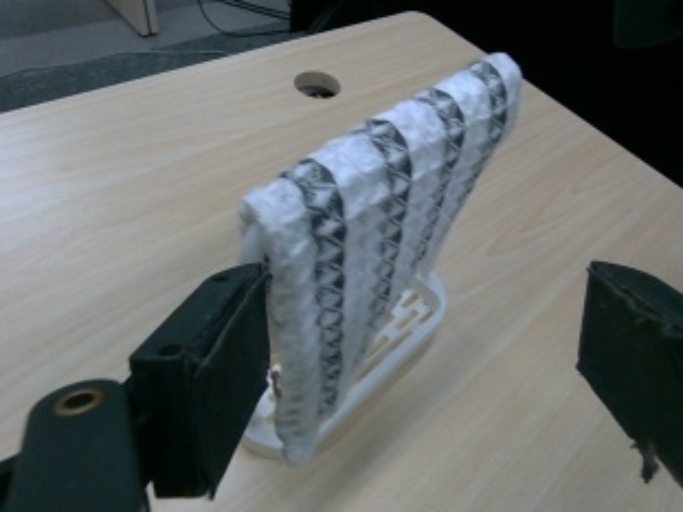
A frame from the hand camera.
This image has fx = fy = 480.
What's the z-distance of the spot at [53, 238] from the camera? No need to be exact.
35 centimetres.

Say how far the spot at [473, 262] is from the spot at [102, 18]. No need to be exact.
177 centimetres.

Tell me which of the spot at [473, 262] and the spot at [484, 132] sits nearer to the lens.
The spot at [484, 132].

